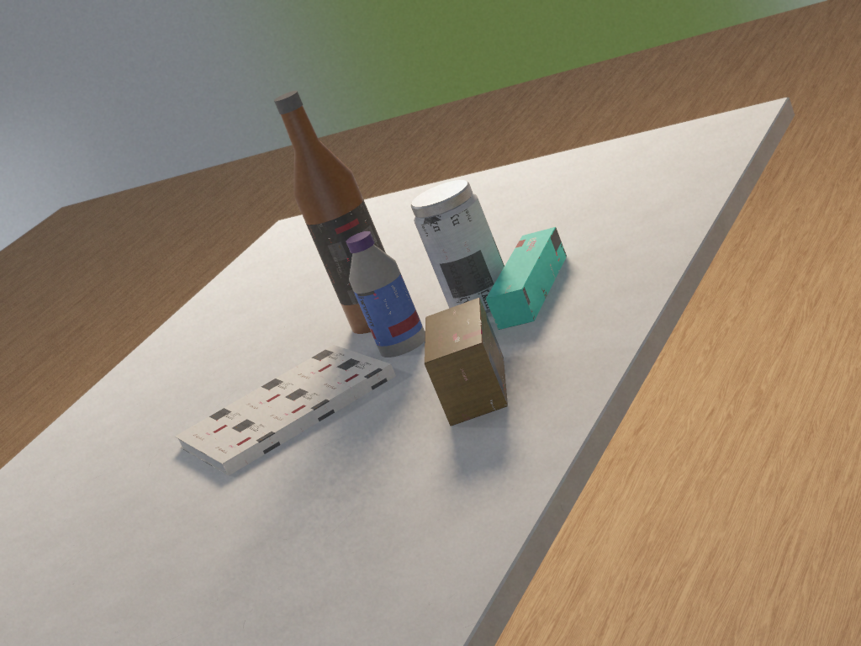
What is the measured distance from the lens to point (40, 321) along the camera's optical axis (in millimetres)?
6099

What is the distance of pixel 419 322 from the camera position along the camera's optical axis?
187.7 centimetres

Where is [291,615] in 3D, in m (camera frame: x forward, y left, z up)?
(1.391, 0.120, -0.251)

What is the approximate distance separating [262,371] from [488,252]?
0.33m

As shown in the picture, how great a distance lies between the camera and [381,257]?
1842 mm

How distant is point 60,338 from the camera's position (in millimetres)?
5774

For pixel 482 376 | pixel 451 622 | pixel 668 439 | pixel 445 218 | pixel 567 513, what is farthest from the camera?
pixel 668 439

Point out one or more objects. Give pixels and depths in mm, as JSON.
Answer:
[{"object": "bottle", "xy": [383, 298], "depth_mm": 1841}]

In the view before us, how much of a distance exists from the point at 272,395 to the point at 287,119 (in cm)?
32.7

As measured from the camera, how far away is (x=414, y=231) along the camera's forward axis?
2.30m

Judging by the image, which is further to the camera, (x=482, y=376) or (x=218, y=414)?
(x=218, y=414)

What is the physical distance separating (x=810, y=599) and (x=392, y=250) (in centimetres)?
93.6

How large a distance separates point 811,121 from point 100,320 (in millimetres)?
2580

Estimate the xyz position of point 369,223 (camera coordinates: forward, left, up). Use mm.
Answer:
(1951, 73, 120)

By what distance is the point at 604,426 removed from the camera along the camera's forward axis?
4.994 feet

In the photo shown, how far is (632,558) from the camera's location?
2.94 meters

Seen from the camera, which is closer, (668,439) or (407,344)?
(407,344)

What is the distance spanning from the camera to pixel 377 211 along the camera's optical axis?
2.47m
